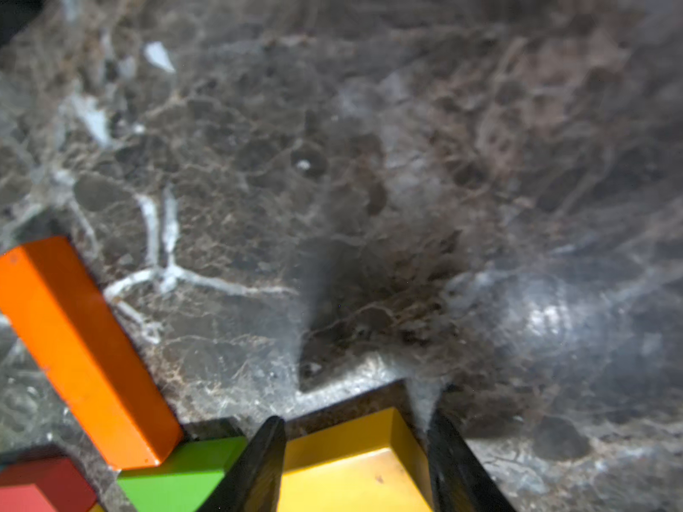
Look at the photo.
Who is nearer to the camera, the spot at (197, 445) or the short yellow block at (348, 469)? The short yellow block at (348, 469).
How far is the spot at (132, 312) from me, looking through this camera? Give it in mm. 113 mm.
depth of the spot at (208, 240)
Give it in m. 0.094 m.
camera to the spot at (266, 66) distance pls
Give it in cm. 7.3 cm.
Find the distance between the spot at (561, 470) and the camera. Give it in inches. 3.4 in.
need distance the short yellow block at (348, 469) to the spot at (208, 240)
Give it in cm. 8.0 cm.
